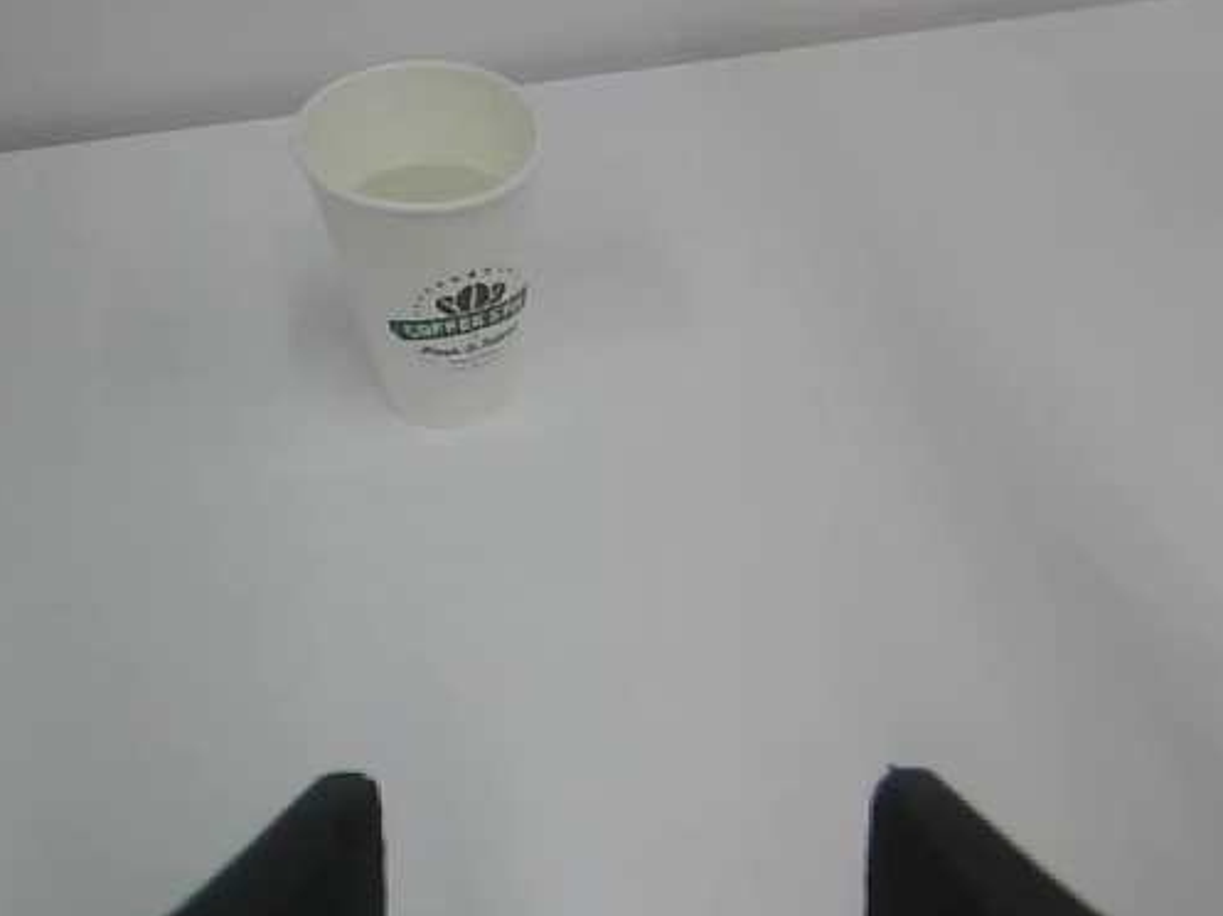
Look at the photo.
Query: Can I get the width of the paper cup at x=414, y=151?
1) 0.071 meters
2) 0.724 meters
3) 0.154 meters
4) 0.334 meters
Result: 1
Query: How long is the paper cup at x=414, y=151 from one end to the other?
1) 0.067 meters
2) 0.254 meters
3) 0.130 meters
Result: 3
Query: Please report the distance between the lens and the paper cup at x=414, y=151.
1) 0.458 meters
2) 0.725 meters
3) 1.149 meters
Result: 1
